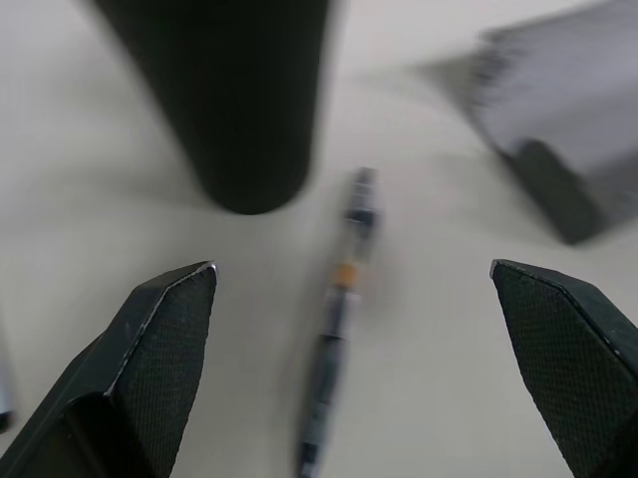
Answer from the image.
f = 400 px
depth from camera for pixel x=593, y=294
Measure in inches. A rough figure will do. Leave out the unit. 3
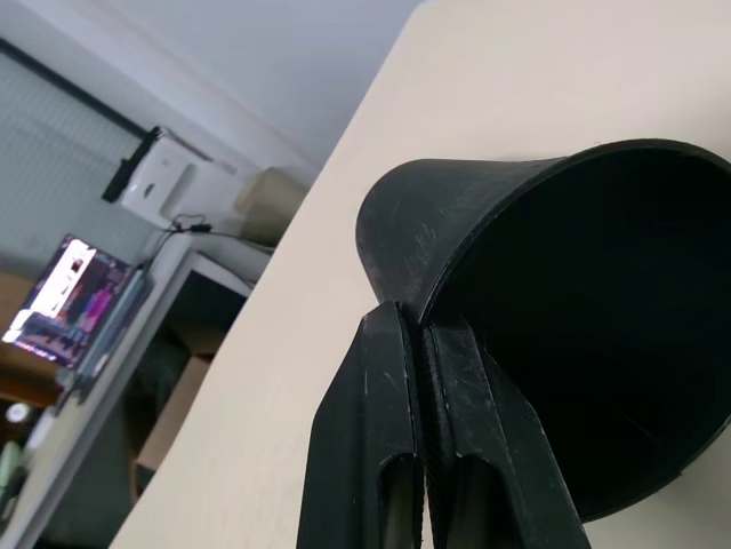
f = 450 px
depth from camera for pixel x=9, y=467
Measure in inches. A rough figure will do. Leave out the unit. 44
